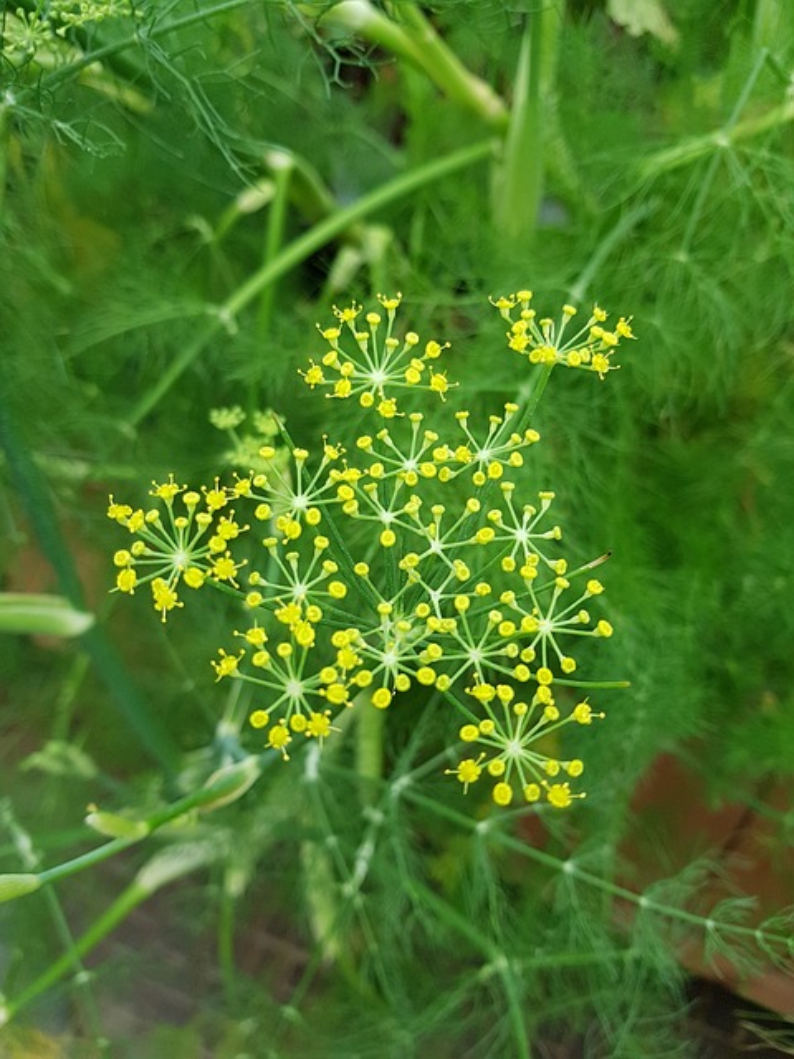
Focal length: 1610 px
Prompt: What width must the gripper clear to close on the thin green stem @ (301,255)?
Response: 0.005 m.

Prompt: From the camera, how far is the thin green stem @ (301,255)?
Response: 0.350 m.

